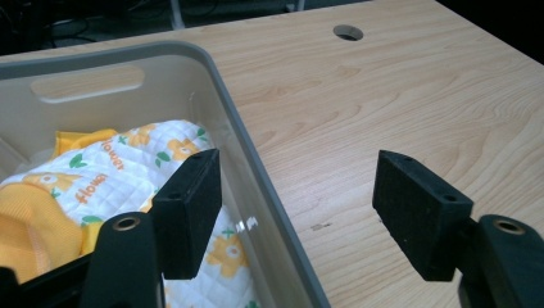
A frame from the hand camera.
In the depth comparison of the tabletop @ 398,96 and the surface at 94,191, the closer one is the surface at 94,191.
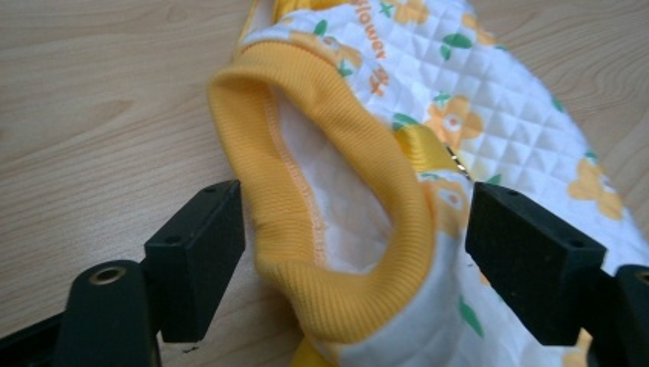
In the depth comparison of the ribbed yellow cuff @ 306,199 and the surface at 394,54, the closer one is the ribbed yellow cuff @ 306,199.
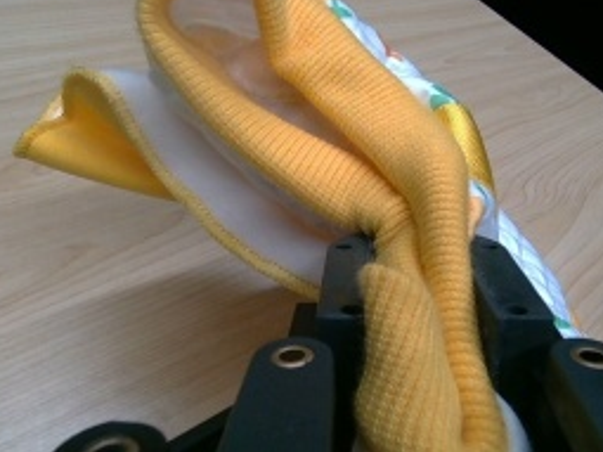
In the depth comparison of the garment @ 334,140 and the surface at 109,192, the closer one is the garment @ 334,140.
